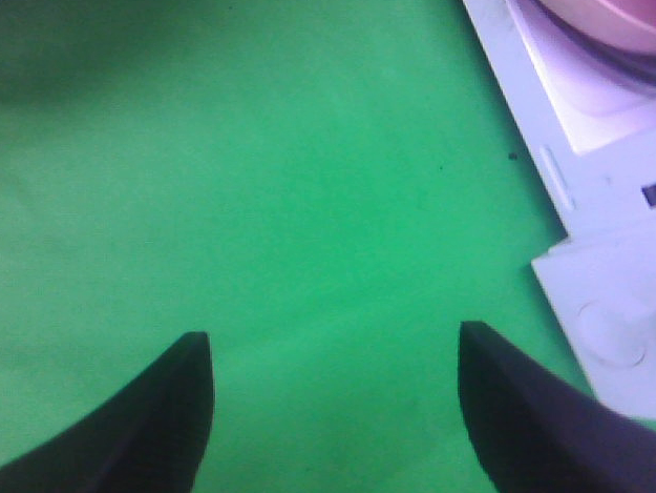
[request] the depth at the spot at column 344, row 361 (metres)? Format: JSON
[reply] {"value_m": 0.270}
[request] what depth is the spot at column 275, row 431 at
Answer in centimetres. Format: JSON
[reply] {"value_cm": 25.2}
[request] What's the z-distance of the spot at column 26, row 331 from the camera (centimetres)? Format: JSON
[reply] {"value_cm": 22.5}
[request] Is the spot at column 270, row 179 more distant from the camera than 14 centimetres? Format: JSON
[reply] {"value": true}
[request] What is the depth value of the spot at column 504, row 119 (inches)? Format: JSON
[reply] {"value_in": 13.2}
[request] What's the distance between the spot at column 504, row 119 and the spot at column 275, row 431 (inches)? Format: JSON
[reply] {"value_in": 9.2}
